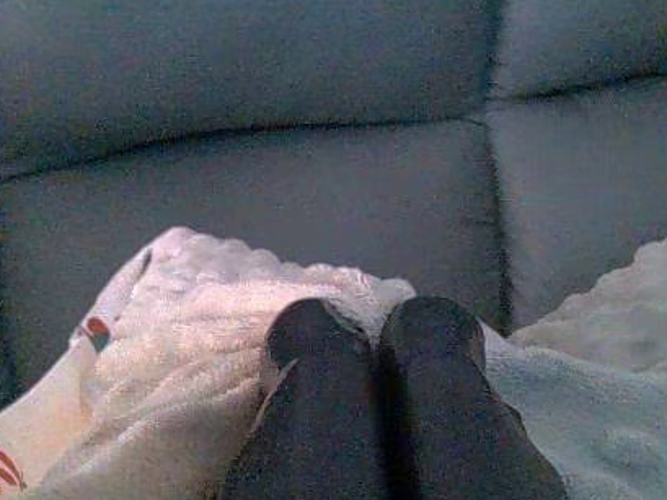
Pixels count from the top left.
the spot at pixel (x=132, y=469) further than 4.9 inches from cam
No.
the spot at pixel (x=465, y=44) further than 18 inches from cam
Yes.
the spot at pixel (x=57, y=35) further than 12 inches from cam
Yes.
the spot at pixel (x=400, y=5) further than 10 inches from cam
Yes.
